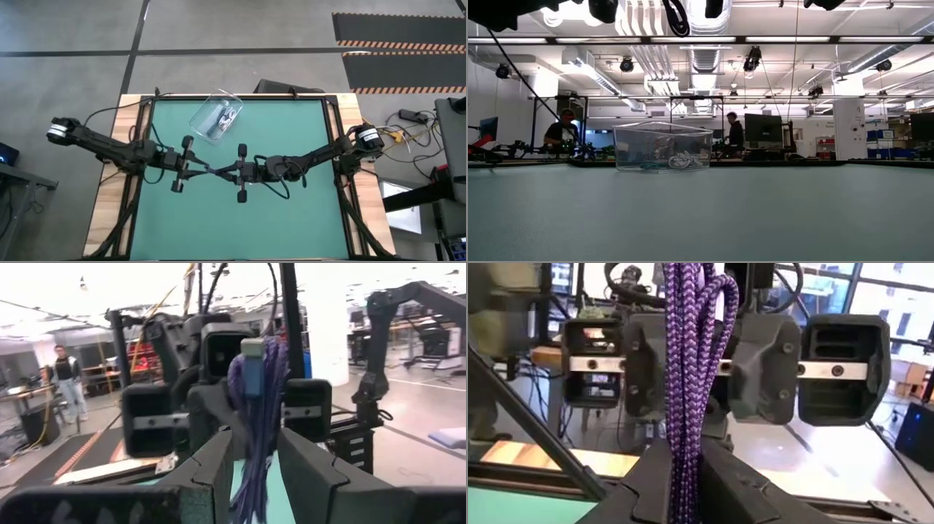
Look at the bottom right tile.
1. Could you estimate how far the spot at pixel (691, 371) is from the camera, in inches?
The distance between the lens and the spot at pixel (691, 371) is 3.7 in.
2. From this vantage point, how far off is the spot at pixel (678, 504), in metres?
The distance from the camera to the spot at pixel (678, 504) is 0.088 m.
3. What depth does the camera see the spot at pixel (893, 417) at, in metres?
From where the picture was taken, the spot at pixel (893, 417) is about 3.852 m away.
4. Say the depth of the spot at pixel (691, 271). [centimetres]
The spot at pixel (691, 271) sits 9.7 cm from the camera.
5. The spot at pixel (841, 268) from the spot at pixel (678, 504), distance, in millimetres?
The straight-line distance between the spot at pixel (841, 268) and the spot at pixel (678, 504) is 4975 mm.
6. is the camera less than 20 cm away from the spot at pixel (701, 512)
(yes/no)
Yes.
